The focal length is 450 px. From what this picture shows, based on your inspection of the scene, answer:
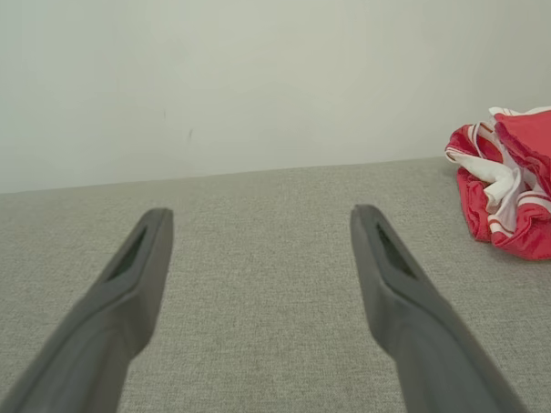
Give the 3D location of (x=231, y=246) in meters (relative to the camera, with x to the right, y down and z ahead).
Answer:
(-0.035, 0.032, 0.354)

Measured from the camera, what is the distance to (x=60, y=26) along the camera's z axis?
2.045 feet

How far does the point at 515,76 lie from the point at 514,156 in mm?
347

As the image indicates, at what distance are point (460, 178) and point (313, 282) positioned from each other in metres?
0.21

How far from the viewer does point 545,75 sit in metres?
0.64

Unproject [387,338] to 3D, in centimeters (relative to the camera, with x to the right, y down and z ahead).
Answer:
(2.1, 2.5, 8.5)

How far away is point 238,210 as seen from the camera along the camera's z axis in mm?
411

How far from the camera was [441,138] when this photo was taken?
679 mm

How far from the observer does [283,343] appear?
26.4cm

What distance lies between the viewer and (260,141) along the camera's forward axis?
687mm

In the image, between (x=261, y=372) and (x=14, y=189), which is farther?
(x=14, y=189)

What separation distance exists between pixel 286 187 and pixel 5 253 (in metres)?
0.26

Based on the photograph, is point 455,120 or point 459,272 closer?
point 459,272

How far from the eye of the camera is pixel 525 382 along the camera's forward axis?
0.756 feet

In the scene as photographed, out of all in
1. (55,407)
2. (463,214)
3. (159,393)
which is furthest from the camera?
(463,214)

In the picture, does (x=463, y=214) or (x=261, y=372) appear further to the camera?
(x=463, y=214)

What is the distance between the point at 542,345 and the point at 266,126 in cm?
50.1

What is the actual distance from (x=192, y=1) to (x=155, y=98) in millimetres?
148

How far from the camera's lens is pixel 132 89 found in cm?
65.8

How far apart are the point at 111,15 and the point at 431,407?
67.3 centimetres

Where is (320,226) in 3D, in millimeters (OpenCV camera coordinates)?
(37, 16, 373)

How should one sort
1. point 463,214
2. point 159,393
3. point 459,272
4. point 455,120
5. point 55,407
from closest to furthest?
1. point 55,407
2. point 159,393
3. point 459,272
4. point 463,214
5. point 455,120

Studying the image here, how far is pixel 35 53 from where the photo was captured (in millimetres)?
639
